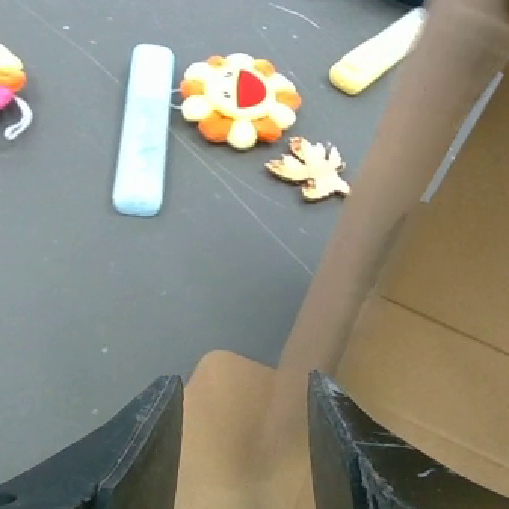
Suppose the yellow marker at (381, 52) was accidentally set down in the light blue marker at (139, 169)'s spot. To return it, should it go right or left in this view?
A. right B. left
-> A
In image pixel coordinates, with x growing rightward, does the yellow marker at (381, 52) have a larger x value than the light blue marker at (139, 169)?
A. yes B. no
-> A
